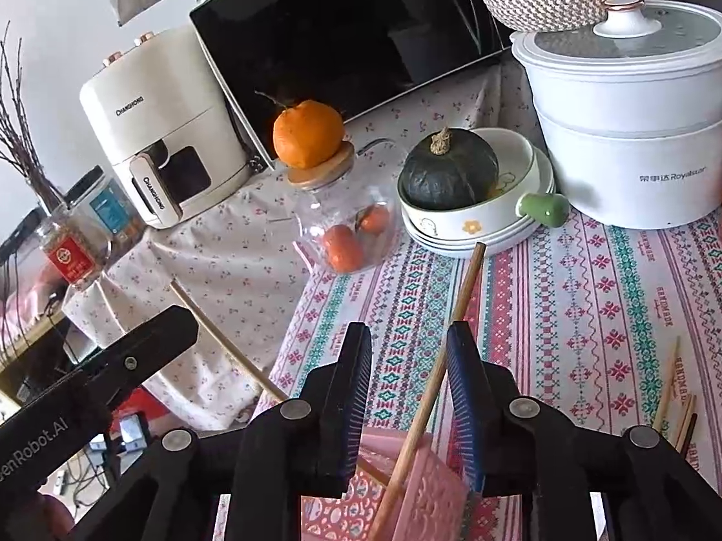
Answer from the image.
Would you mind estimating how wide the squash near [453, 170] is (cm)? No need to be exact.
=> Looks like 10 cm.
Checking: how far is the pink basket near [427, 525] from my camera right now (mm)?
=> 174 mm from the camera.
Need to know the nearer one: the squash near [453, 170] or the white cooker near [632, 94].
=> Should be the white cooker.
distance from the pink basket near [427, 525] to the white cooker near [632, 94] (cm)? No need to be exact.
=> Somewhere around 31 cm.
